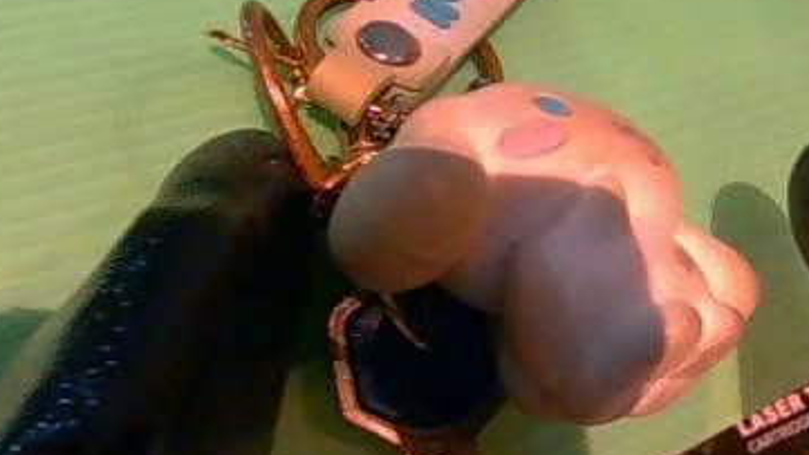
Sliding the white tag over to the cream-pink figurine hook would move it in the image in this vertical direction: down.
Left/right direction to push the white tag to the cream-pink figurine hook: right.
